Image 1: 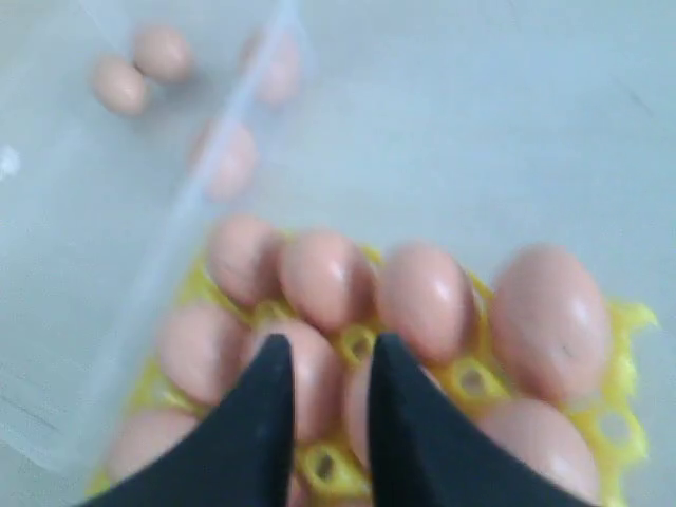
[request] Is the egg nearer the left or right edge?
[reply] right
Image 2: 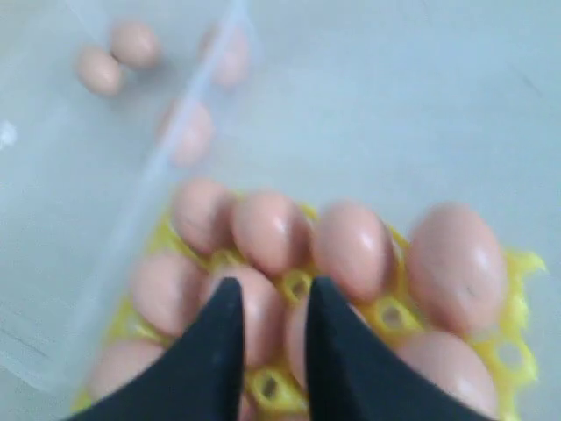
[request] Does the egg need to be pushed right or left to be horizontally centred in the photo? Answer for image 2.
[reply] left
